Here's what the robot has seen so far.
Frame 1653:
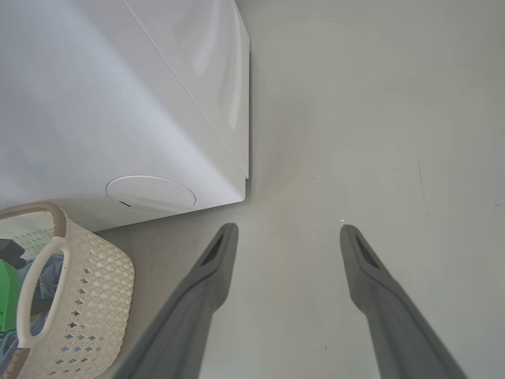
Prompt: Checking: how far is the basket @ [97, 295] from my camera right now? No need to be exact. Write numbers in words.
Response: Thirty-two centimetres.

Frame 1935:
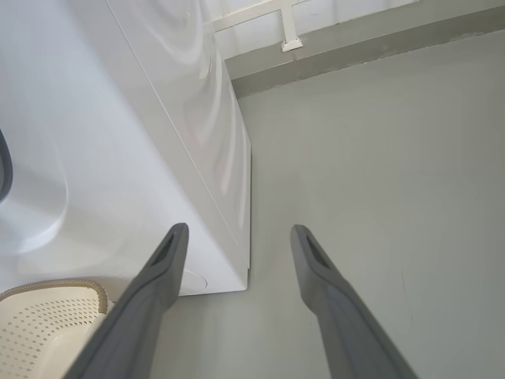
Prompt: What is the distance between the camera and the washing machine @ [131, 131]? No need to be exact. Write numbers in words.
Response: Twenty centimetres.

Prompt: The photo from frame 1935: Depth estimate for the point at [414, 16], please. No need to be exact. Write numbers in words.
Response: Eighty centimetres.

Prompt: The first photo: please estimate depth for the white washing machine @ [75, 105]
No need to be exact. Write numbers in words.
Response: Twenty-two centimetres.

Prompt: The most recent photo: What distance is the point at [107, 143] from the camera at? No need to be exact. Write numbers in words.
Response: Twenty centimetres.

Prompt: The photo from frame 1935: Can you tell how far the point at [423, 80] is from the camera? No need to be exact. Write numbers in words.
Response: Sixty-nine centimetres.

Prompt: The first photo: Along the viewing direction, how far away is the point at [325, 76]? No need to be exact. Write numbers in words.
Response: Forty-four centimetres.

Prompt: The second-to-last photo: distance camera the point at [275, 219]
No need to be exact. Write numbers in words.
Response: Thirty-five centimetres.

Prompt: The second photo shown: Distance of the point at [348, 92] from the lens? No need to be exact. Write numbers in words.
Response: Seventy-five centimetres.

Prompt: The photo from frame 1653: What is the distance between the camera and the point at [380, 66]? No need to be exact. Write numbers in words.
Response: Forty centimetres.

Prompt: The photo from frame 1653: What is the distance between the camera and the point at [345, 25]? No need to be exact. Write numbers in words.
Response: Forty-nine centimetres.

